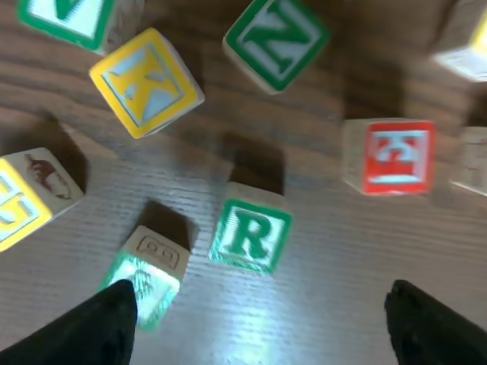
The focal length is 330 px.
Prompt: I'd like to know the width of the yellow-framed cube seen at (x=142, y=79). Measure in mm. No need to be exact.
Response: Approximately 32 mm

